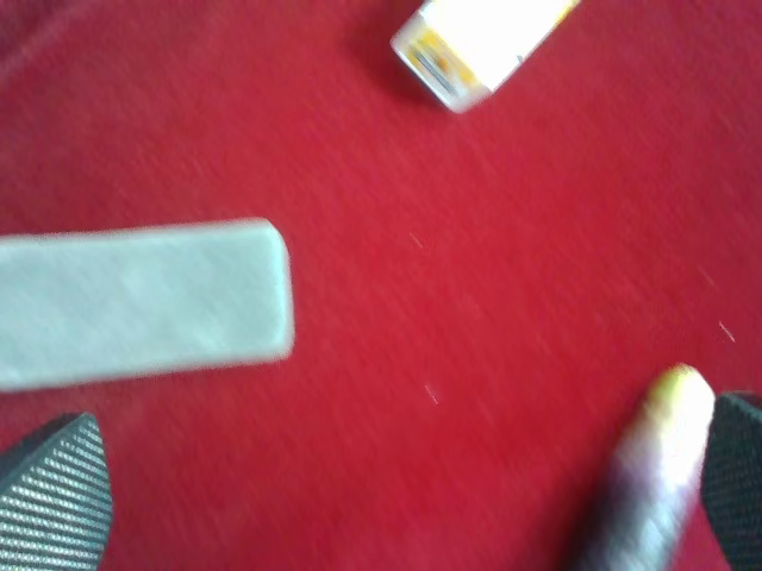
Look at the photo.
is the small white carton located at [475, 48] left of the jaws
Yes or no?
No.

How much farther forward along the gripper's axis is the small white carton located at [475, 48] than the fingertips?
Approx. 8.9 inches.

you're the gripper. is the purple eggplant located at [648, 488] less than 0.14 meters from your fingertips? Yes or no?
No.

